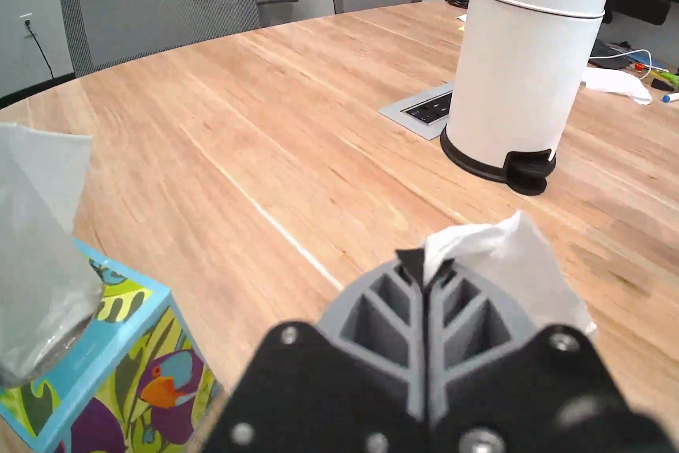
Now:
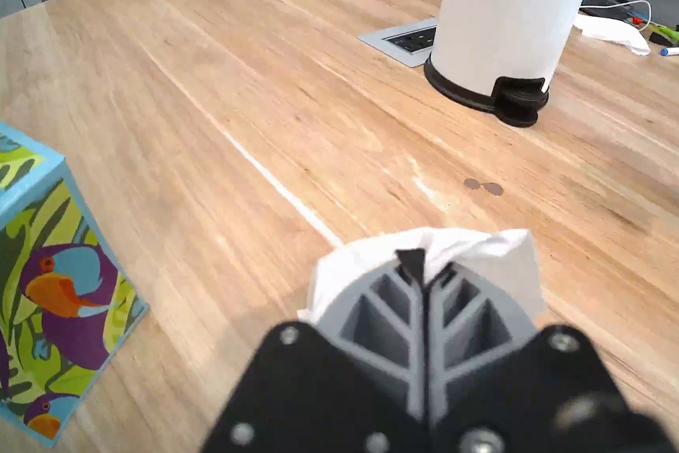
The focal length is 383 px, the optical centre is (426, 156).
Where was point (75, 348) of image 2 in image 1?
[172, 430]
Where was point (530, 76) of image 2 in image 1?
[537, 149]
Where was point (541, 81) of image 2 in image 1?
[547, 151]
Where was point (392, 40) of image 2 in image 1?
[410, 111]
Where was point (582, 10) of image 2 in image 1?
[585, 59]
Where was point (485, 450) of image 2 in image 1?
on the gripper
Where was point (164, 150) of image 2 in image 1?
[218, 238]
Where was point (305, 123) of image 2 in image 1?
[338, 204]
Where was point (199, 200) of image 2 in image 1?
[254, 286]
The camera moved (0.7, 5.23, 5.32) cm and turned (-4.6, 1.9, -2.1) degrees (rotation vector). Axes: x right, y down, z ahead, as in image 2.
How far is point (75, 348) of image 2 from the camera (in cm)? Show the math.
Match in image 1: (172, 430)
Lens distortion: too large to triangulate
Estimated depth ≈ 16.1 cm
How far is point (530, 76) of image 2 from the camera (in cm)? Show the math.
Match in image 1: (537, 149)
Lens distortion: small
Without the rotation = (537, 149) rotated by (4.6, -1.9, 2.1) degrees = (525, 122)
Disparity in y = 122 − 76 = 46 px
Pixels from centre = 122 − 156 = -34 px
Depth = (focal length × move down − pixels from centre × move ahead) / disparity = (383 × 5.23 − (-34) × 5.32) / 46 = (2003.09 − (-180.88)) / 46 = 2183.97 / 46 = 47.5 cm
